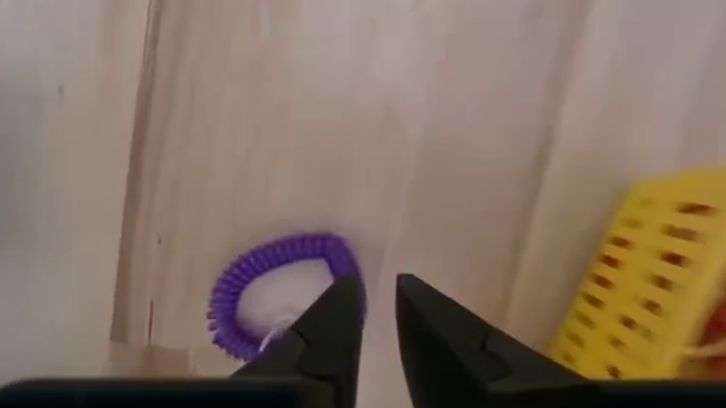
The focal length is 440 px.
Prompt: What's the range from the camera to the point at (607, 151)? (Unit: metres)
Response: That's 0.156 metres.

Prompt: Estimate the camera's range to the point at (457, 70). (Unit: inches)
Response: Maybe 5.8 inches.

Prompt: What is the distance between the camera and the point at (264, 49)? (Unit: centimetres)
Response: Roughly 13.8 centimetres.

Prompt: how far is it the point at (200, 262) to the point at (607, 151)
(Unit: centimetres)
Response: Around 14.5 centimetres.

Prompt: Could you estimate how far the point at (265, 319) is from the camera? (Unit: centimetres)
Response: 15.0 centimetres from the camera.

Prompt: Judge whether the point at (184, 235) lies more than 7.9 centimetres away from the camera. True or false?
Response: True

